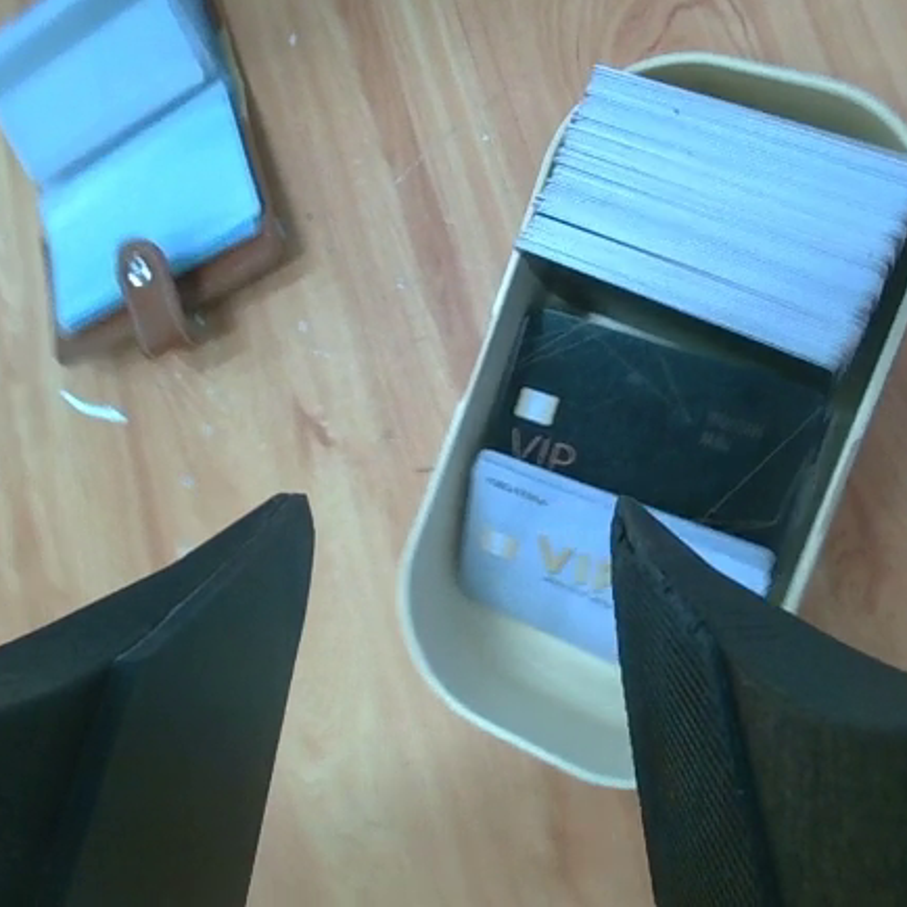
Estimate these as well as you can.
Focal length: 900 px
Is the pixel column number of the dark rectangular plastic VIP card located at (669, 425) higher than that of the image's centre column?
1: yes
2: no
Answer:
1
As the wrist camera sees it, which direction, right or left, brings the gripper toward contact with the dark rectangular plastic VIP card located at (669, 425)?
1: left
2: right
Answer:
2
